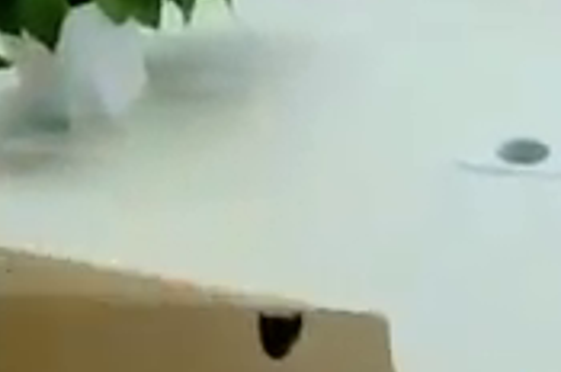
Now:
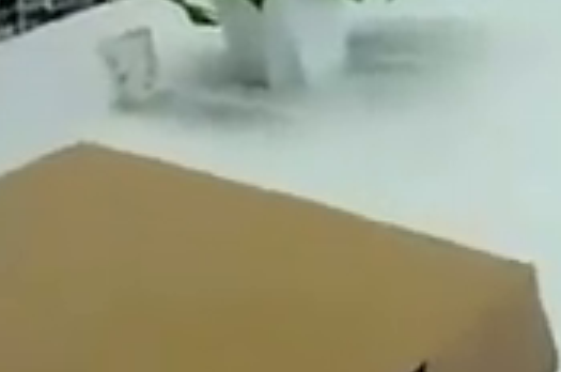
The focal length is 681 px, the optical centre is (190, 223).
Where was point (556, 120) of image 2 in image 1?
[370, 128]
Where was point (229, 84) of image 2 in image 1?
[29, 129]
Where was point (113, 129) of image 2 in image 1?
out of view
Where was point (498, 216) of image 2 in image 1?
[324, 240]
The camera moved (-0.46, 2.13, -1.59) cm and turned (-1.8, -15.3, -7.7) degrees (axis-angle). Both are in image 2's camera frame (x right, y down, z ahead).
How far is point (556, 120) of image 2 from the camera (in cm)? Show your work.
Same point in image 1: (370, 128)
Lens distortion: too large to triangulate
Estimated depth: about 50.2 cm
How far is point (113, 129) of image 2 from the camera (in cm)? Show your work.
Same point in image 1: out of view, so can't triangulate
Estimated depth: about 73.9 cm
